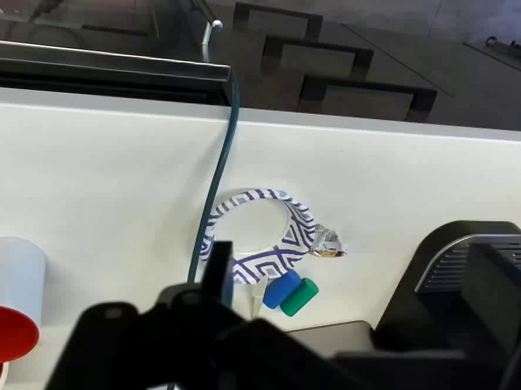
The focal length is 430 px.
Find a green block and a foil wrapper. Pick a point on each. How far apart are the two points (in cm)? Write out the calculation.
Green block: at (298, 297), depth: about 65.3 cm
Foil wrapper: at (328, 242), depth: about 59.7 cm
Offset across the image: about 9.4 cm
Depth offset = 65.3 - 59.7 = 5.6 cm
Distance = sqrt(offset across the image^2 + depth offset^2) = sqrt(9.4^2 + 5.6^2) = 10.9 cm
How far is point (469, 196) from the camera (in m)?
0.65
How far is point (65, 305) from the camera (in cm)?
57.7
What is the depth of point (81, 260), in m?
0.54
